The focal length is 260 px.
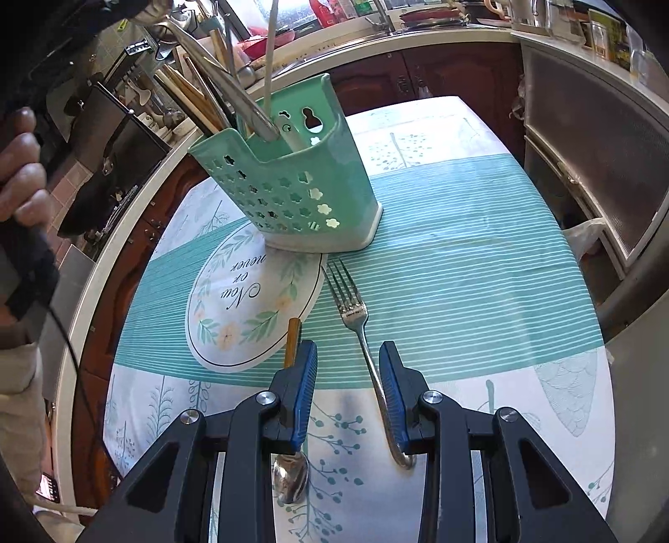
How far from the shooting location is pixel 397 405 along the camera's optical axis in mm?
82

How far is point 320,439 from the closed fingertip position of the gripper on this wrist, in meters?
0.077

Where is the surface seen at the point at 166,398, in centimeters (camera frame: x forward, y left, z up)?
(22.9, 21.1, -13.1)

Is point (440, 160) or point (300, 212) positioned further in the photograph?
point (440, 160)

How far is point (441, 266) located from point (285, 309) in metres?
0.138

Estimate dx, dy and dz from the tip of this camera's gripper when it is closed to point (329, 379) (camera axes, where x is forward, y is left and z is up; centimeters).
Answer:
(4.9, 1.2, -3.0)

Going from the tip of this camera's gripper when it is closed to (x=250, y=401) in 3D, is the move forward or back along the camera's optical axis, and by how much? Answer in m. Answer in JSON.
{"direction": "back", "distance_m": 0.052}

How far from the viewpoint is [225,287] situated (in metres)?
0.277

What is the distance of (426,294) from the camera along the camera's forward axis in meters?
0.184

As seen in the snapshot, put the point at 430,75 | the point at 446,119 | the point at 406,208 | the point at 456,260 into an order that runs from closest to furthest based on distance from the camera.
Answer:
the point at 456,260 < the point at 406,208 < the point at 446,119 < the point at 430,75

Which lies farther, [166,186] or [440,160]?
[166,186]

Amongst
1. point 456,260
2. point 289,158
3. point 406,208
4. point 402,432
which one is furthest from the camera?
point 406,208

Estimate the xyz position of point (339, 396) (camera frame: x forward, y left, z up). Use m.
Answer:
(0.169, 0.003, -0.076)

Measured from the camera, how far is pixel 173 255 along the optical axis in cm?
39.2

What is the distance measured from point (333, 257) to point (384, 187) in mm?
102

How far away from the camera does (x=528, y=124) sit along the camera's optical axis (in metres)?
0.531

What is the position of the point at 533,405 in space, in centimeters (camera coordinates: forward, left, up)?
(11.5, -11.8, -7.4)

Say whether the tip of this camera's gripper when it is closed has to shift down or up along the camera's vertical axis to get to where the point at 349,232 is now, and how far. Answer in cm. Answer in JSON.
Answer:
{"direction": "up", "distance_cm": 8.4}

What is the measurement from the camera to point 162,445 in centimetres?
5.2

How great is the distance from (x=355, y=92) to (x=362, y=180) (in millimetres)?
632

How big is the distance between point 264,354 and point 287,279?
0.075m

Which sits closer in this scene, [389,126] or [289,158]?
[289,158]

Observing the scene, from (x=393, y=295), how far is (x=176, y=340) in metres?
0.267

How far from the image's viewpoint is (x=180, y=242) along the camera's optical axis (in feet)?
1.329

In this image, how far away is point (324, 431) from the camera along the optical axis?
0.159m

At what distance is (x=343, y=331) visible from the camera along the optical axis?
19.4 cm

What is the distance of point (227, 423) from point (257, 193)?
0.177 metres
